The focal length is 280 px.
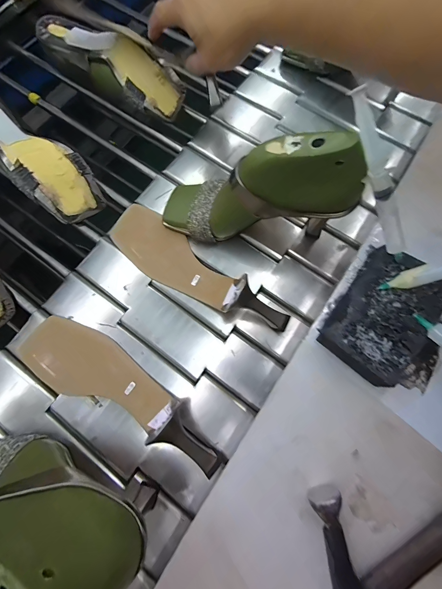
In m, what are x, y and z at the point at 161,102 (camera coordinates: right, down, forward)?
(-0.091, -0.299, 0.421)

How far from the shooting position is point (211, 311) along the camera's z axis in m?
0.370

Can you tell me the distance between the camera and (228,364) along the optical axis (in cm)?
35.2

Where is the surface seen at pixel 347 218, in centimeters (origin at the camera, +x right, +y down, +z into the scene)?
(21.6, -13.1, 47.3)

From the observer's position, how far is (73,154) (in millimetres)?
376

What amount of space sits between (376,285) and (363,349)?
0.218ft

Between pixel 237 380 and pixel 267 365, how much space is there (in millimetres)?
40

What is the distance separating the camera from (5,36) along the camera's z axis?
0.489m

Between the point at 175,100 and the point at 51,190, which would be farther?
the point at 175,100

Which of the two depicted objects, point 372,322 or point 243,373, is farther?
point 243,373

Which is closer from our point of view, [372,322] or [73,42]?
[372,322]

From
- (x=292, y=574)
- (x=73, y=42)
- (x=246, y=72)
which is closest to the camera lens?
(x=292, y=574)

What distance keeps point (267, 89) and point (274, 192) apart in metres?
0.293

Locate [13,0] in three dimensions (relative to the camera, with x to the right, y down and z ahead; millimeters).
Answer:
(-354, -504, 455)

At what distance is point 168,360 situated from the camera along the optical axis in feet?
1.161

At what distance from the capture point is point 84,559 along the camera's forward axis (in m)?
0.204

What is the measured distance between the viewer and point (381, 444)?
28.2cm

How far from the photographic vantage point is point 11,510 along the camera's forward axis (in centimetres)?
22.0

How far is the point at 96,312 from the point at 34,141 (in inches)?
9.16

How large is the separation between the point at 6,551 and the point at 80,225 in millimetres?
343

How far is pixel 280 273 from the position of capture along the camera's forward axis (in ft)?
1.241

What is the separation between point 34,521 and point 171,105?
0.514 m

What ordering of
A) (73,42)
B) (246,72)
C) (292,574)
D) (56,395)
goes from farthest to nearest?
(246,72) → (73,42) → (56,395) → (292,574)
